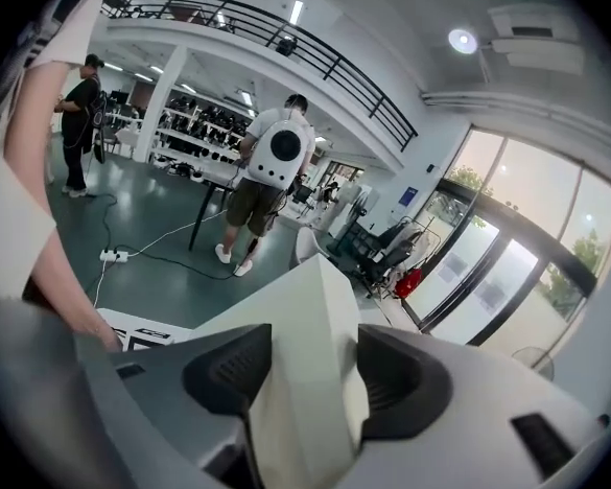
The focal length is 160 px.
Range to the spot at pixel (x=371, y=132)? approximately 8.8 feet
Range to the spot at pixel (x=448, y=194)? approximately 7.9 feet
Range to the spot at pixel (x=232, y=301)? approximately 3.9 feet
Range to the spot at pixel (x=445, y=176)? approximately 8.3 feet
Range to the spot at pixel (x=327, y=136)? approximately 13.6 feet
Range to the spot at pixel (x=442, y=156)? approximately 7.9 feet
